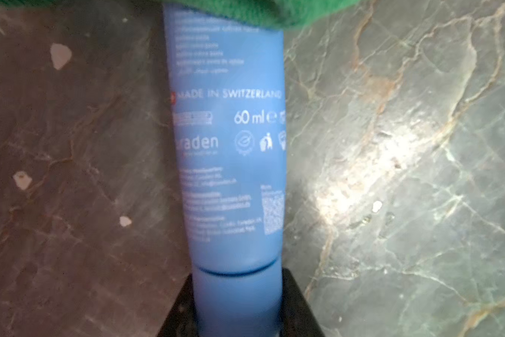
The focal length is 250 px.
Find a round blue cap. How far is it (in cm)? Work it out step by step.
Pixel: (237, 302)
Edges: (195, 311), (280, 302)
Span in the image = √((280 − 195)² + (311 − 302)²) = 85 px
Real span ≈ 2.5 cm
Depth = focal length × real span ÷ span in the image = 250 × 2.5 ÷ 85 = 7.4 cm
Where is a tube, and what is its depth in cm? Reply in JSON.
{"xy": [225, 57], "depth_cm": 6.9}
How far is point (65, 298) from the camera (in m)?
0.104
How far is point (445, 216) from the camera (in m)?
0.092
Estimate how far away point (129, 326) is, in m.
0.103
